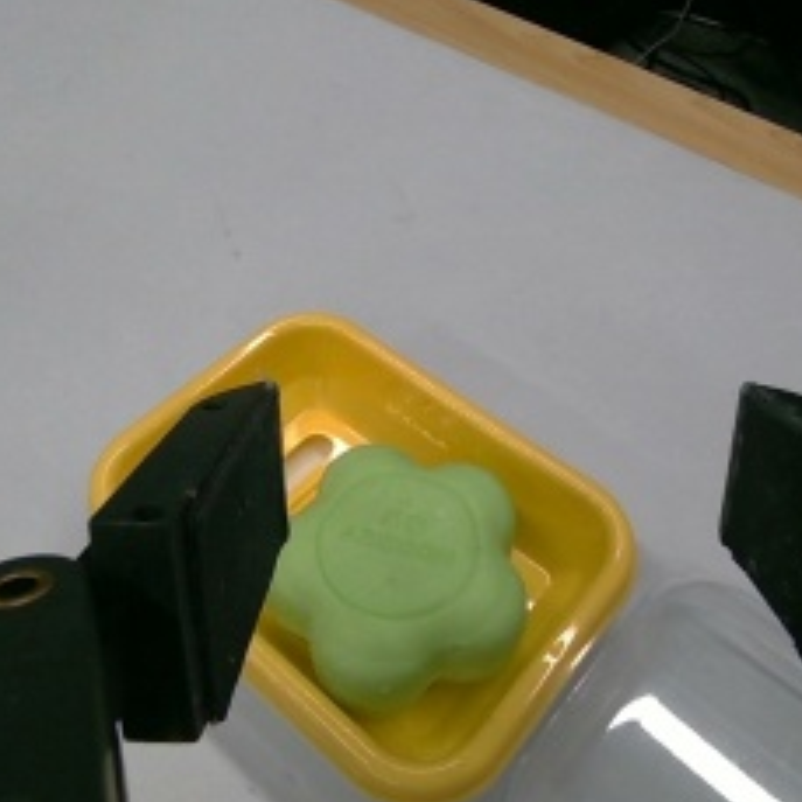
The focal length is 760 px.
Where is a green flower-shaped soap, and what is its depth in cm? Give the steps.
Pixel: (397, 590)
Edge pixels: (373, 713), (429, 470)
Size in the image = √((429 - 373)² + (713 - 470)²) = 249 px
Physical size ≈ 5.7 cm
Depth = focal length × physical size / size in the image = 760 × 5.7 / 249 = 17.4 cm
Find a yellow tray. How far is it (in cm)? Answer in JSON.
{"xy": [422, 754], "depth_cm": 17.0}
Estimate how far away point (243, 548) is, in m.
0.083
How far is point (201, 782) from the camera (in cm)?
18.7
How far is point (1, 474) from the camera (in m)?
0.240
